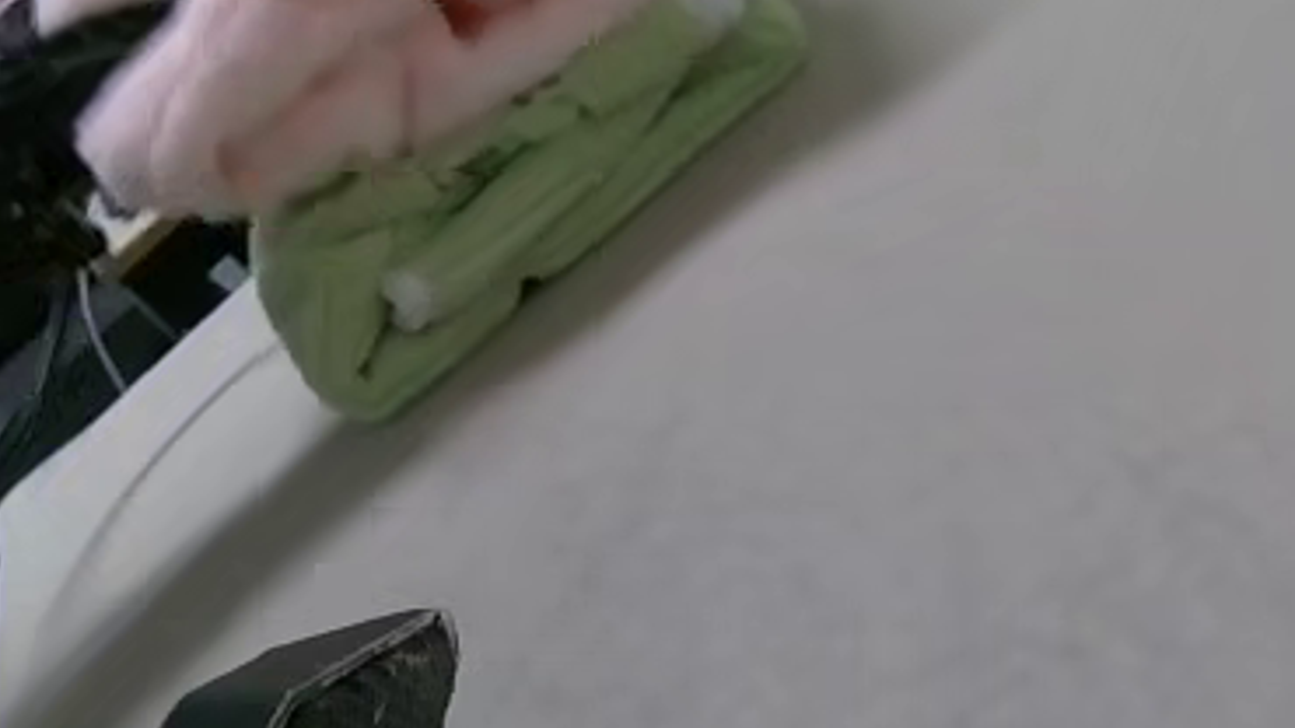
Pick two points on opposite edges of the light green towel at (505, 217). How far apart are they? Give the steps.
True size ≈ 15.4 cm
Endpoints: (286, 341), (802, 51)
Size in pixels = √((802 - 286)² + (341 - 51)²) = 592 px
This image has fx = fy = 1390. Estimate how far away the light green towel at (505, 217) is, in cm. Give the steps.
Distance = focal length × true size / size in pixels = 1390 × 15.4 / 592 = 36.2 cm
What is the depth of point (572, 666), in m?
0.238
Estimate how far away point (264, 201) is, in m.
0.334
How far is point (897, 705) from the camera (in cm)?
18.4
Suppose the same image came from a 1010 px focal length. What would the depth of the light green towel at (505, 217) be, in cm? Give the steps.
Distance = focal length × true size / size in pixels = 1010 × 15.4 / 592 = 26.3 cm
